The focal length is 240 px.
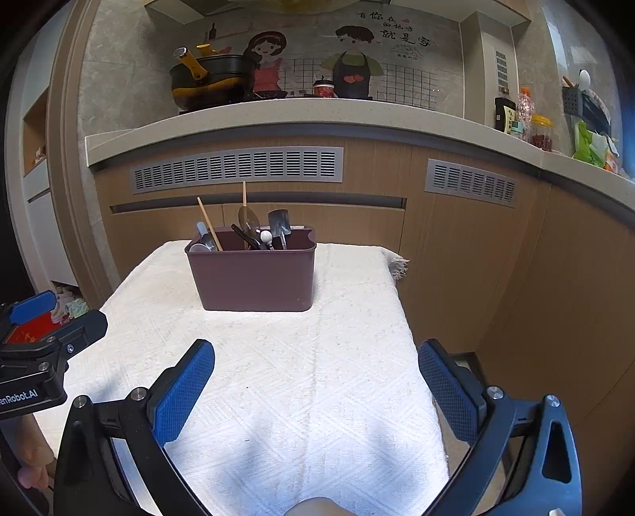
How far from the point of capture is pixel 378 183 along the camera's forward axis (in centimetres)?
51.2

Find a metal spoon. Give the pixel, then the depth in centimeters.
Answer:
[248, 218], 36.8 centimeters

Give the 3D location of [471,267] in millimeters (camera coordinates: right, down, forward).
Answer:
(442, -7, 595)

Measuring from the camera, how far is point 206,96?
1.865 ft

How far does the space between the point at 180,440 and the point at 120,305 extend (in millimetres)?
312

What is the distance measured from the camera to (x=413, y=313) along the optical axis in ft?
2.254

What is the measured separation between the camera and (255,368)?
0.275 metres

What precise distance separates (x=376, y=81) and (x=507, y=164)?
696mm

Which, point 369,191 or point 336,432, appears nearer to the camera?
point 336,432

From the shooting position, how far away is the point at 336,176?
513 mm

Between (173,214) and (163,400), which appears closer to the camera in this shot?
(163,400)

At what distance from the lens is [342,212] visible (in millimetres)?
553

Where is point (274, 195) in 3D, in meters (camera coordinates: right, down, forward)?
(-0.097, -0.173, 0.552)

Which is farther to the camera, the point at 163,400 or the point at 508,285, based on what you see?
the point at 508,285

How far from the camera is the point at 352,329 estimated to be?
0.338m

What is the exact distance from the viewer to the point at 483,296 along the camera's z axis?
64.1 centimetres

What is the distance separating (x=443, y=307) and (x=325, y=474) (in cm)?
63.3

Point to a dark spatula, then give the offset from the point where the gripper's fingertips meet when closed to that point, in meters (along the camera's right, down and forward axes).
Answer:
(280, 226), offset (-0.057, -0.103, 0.244)

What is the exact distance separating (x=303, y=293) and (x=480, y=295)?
609mm
